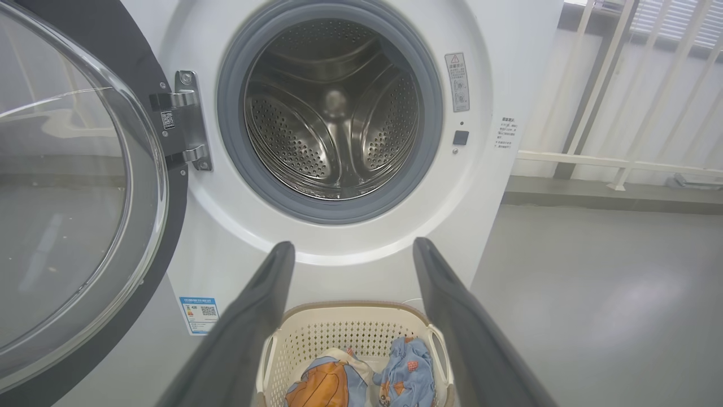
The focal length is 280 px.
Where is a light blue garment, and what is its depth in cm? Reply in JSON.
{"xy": [408, 352], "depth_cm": 49.3}
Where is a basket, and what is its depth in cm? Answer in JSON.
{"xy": [357, 325], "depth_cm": 57.5}
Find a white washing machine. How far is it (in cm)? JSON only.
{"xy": [227, 126], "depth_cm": 41.0}
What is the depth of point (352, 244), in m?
0.53
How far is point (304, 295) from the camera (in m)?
0.56
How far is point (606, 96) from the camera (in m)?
1.34
